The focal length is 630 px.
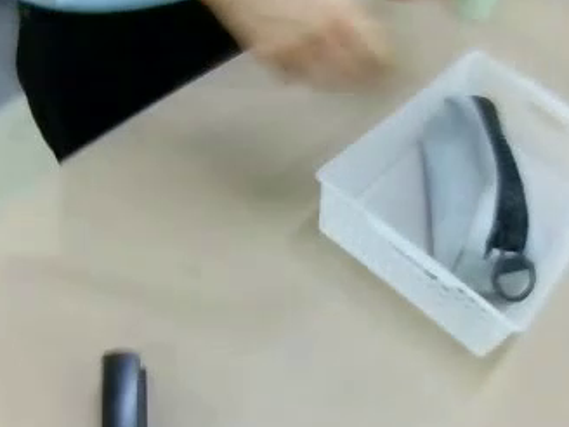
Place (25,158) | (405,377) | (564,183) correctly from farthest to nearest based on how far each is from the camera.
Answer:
(25,158), (564,183), (405,377)

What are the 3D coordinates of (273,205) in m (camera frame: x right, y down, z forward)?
(-0.011, -0.008, 0.609)

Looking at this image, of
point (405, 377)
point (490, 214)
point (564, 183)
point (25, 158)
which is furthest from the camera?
point (25, 158)

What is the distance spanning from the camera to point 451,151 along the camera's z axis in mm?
646

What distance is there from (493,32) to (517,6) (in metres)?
0.117

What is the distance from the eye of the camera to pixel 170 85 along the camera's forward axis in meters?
0.799

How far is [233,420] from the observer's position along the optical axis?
46.7 centimetres

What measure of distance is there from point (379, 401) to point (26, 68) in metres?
0.603

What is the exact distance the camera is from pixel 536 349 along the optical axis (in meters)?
0.547

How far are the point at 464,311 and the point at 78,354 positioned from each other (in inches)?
12.54

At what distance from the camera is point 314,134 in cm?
67.9

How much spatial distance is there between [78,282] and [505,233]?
38.4 centimetres

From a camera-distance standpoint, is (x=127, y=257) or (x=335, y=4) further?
(x=127, y=257)

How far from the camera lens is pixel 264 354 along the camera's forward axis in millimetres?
508

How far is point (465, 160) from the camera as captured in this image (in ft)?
2.088

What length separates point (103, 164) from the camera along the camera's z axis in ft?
2.018

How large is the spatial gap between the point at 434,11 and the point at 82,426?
2.416 feet

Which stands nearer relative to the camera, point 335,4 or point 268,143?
point 335,4

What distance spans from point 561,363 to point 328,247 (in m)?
0.248

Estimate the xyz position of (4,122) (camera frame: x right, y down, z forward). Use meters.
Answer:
(-0.852, -0.299, 1.795)

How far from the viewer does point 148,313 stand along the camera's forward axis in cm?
51.7

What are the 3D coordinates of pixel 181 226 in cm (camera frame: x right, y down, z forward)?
(-9.5, 1.1, 57.8)

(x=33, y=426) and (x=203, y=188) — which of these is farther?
(x=203, y=188)
